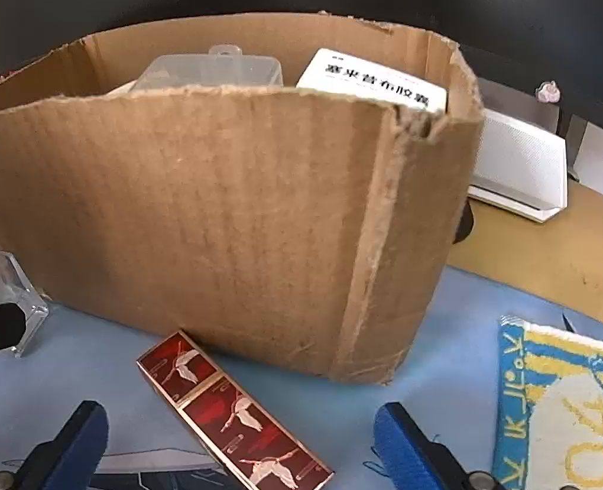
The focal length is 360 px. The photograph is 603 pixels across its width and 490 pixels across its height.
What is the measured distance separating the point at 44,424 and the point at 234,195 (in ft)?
0.41

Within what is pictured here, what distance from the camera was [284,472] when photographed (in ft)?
0.29

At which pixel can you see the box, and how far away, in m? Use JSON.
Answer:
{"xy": [219, 233], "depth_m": 0.085}

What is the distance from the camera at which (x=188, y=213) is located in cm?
8.3

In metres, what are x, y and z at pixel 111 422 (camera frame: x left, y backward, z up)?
(0.072, -0.113, -0.067)

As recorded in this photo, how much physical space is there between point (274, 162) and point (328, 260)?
0.03 m

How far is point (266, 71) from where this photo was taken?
11.9 centimetres

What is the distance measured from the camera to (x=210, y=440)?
94 millimetres

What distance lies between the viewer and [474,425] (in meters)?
0.12

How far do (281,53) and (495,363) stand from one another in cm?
19.6

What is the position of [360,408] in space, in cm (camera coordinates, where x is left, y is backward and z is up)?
(-2.4, -12.6, -6.0)

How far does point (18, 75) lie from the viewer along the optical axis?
0.519 ft

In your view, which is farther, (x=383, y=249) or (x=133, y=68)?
(x=133, y=68)

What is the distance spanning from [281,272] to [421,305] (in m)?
0.04

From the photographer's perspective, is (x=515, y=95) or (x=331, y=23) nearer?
(x=331, y=23)

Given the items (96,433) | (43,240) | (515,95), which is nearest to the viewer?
(96,433)

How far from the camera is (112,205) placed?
0.09 m

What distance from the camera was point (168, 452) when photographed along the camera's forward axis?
0.352 ft

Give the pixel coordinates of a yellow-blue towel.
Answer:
(597, 445)
